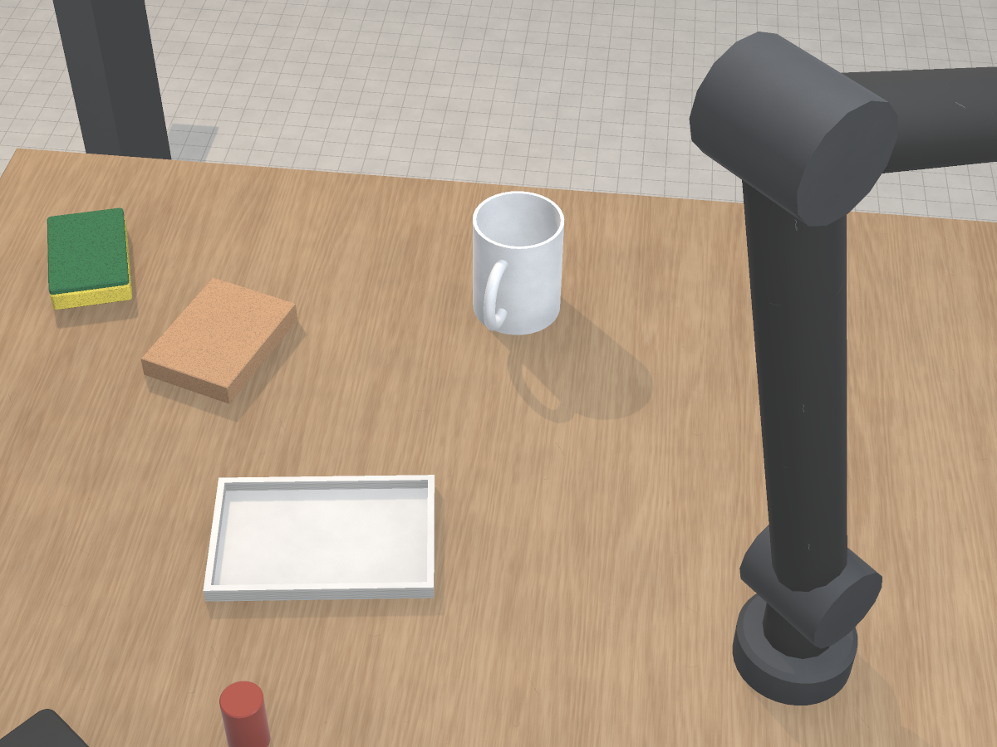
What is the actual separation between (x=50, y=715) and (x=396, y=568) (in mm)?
269

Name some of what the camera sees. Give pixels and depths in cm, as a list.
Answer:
- mug (517, 273): 131.5 cm
- cylinder (244, 715): 102.5 cm

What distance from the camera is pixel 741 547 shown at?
3.924 feet

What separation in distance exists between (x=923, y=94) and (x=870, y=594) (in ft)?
1.36

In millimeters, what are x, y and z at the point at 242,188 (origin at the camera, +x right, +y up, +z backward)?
(-249, 180, -1510)

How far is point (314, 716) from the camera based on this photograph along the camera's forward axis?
3.558 feet

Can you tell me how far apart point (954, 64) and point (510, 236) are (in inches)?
90.45

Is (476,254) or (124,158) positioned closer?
(476,254)

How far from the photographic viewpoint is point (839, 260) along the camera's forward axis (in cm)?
77.4

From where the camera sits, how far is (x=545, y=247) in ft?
4.28

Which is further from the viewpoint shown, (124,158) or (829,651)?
(124,158)

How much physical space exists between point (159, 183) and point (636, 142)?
70.40 inches

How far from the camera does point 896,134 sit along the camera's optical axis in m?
0.71

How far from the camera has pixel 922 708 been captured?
3.588 ft

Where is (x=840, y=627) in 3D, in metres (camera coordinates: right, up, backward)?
(0.230, -0.171, -1.045)

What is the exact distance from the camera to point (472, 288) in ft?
4.62

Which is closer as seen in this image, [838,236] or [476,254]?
[838,236]

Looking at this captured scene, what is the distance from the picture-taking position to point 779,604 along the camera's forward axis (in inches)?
40.98
